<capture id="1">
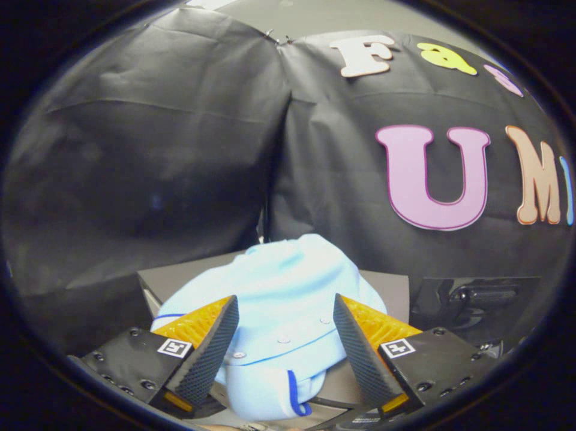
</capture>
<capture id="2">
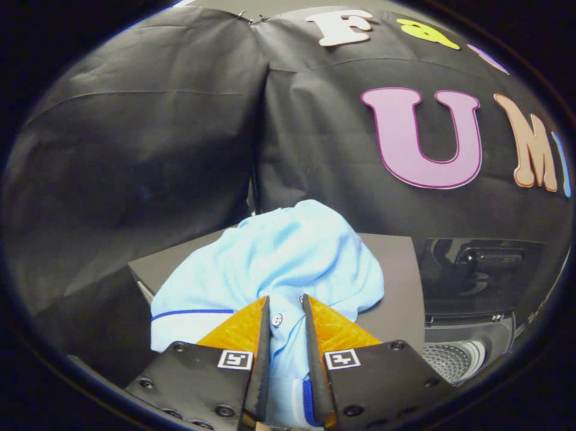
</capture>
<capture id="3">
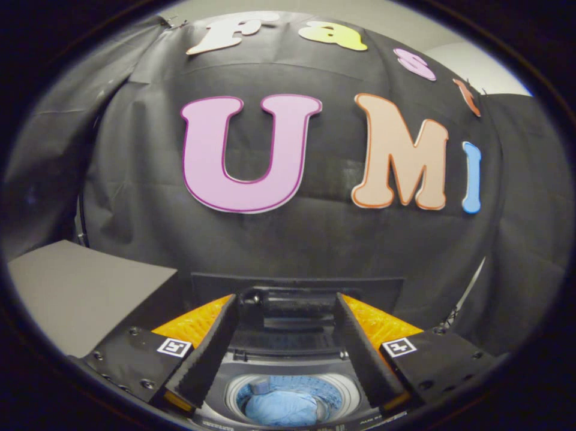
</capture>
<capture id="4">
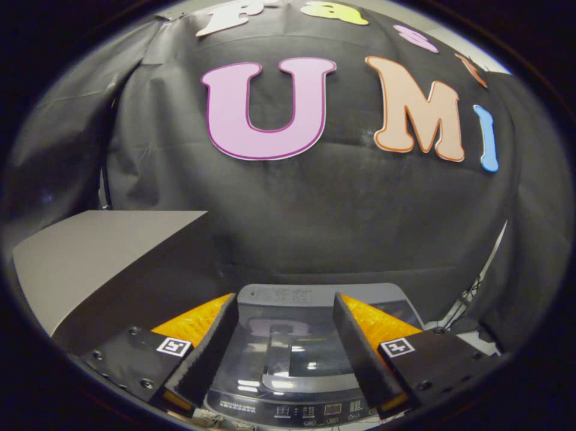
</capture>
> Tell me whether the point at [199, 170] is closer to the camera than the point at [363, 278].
yes
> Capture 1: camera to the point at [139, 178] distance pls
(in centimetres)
approx. 28.0 centimeters
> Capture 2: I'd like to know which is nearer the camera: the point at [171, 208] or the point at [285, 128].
the point at [171, 208]
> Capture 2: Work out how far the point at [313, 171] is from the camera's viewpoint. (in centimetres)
approx. 45.8 centimeters
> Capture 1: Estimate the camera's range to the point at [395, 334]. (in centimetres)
approx. 7.4 centimeters
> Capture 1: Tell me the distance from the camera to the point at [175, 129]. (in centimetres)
approx. 30.7 centimeters
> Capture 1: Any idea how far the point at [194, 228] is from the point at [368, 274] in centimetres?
approx. 36.4 centimeters
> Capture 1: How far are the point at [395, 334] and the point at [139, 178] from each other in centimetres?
approx. 41.8 centimeters
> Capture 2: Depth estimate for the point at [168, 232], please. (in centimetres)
approx. 33.7 centimeters
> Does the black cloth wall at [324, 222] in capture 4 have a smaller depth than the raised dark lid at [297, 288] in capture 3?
no
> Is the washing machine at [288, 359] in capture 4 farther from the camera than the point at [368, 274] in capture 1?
no
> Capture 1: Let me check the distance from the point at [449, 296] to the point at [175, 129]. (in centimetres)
approx. 75.5 centimeters
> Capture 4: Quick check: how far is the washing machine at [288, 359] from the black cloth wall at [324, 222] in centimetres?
approx. 31.9 centimeters
